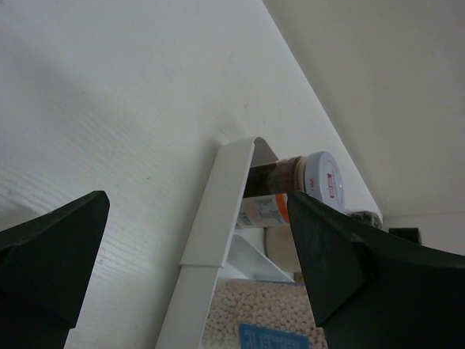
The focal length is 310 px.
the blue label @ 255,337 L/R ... Right
